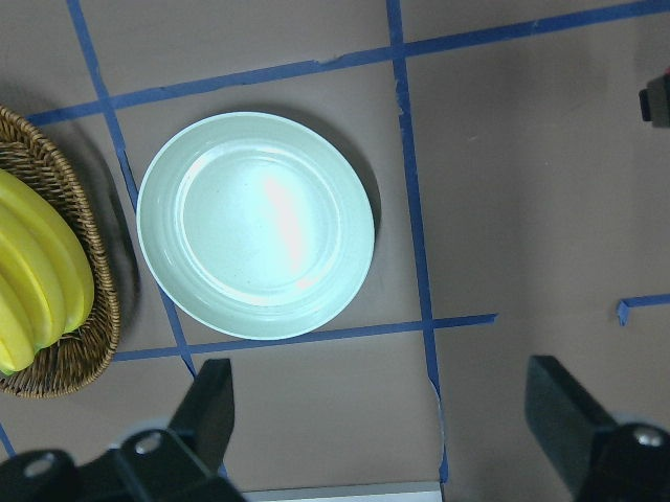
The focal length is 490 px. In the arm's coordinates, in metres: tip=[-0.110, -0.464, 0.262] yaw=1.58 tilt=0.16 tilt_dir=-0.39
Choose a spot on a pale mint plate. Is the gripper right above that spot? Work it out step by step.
Pale mint plate: pixel (257, 227)
Spot straight below the gripper: (382, 187)
Offset right in the image ≈ -0.107 m
Offset up in the image ≈ -0.033 m
Image right, in the arm's axes = (cos(yaw), sin(yaw)) = (cos(1.58), sin(1.58)) = (-0.009, 1.000)
Image up, in the arm's axes = (-sin(yaw), cos(yaw)) = (-1.000, -0.009)
Move = offset right × image right + offset up × image up = -0.107 × (-0.009, 1.000) + (-0.033) × (-1.000, -0.009) = (0.034, -0.107) m
New position = tip + move = (-0.110, -0.464) + (0.034, -0.107) = (-0.076, -0.571) m
Distance to move = √(0.034² + (-0.107)²) = 0.112 m
Lined up (within 0.02 m)? 0.112 ≥ 0.02, so no
